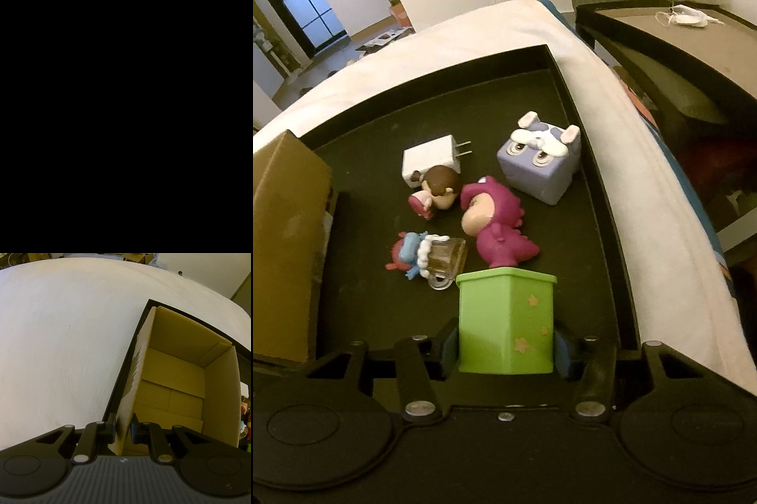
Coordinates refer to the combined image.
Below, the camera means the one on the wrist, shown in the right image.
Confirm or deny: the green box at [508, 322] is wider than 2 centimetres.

Yep

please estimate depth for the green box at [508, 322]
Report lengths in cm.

I'd estimate 11.1 centimetres.

